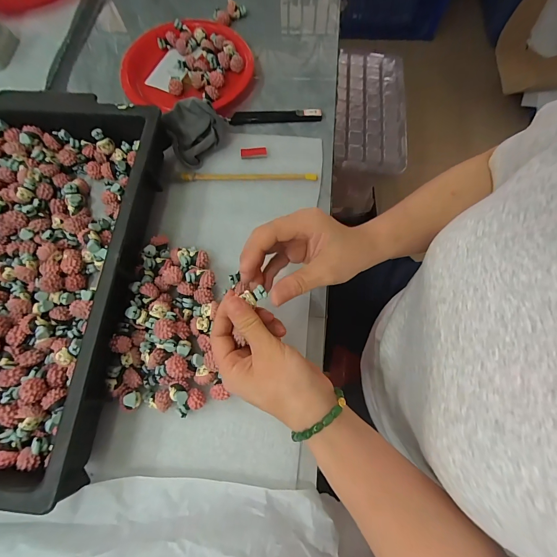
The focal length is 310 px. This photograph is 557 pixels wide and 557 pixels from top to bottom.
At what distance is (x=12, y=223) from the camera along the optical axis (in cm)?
33.2

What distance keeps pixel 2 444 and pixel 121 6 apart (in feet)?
2.142

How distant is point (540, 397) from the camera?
0.163 metres

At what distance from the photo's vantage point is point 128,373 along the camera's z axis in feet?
0.971

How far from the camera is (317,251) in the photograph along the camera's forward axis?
0.256m

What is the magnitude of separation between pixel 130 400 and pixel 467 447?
268 millimetres

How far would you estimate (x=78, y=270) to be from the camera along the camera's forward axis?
0.322m

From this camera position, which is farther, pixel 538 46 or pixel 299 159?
pixel 538 46

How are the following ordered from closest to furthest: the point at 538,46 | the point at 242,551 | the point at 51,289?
the point at 242,551, the point at 51,289, the point at 538,46

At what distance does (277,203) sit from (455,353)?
0.831ft

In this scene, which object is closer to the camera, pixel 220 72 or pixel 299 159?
pixel 299 159

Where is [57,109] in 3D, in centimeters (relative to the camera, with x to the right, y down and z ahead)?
(-25.2, -19.2, 34.7)

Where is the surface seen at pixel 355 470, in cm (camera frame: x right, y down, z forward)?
(5.3, 13.1, 20.9)

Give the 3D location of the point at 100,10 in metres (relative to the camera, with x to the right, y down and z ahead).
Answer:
(-0.297, -0.447, 0.509)

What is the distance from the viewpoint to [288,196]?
37.9 centimetres

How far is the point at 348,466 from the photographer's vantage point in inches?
8.24

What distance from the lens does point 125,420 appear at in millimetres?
296

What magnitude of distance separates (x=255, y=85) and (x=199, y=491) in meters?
0.507

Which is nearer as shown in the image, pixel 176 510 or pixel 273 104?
pixel 176 510

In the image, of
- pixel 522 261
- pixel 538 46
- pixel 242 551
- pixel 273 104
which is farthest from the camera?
pixel 538 46

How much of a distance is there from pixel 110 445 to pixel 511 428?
32.3 centimetres

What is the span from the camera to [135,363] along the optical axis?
0.303 m

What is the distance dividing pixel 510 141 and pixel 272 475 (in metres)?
0.392
